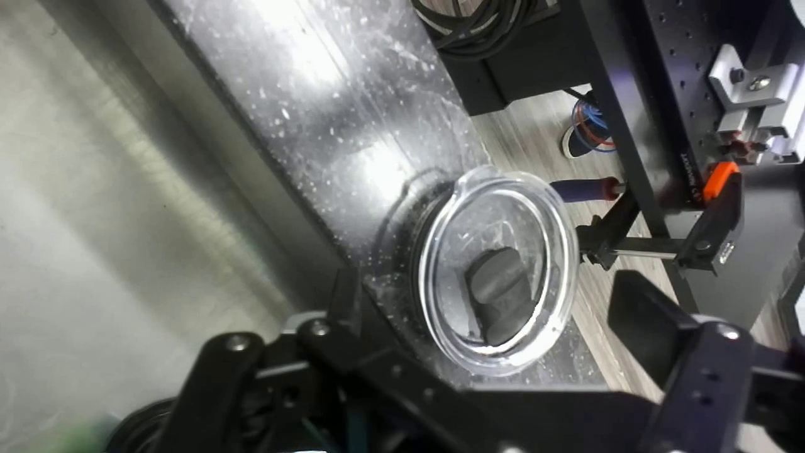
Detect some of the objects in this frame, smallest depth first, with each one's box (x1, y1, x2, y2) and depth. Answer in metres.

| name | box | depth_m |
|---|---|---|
| clear plastic lid | [415, 167, 579, 376] | 0.201 |
| stainless steel sink | [0, 0, 318, 452] | 0.259 |
| black clamp | [576, 173, 743, 274] | 0.328 |
| metal bracket | [709, 44, 805, 164] | 0.351 |
| black cable | [411, 0, 545, 60] | 0.402 |

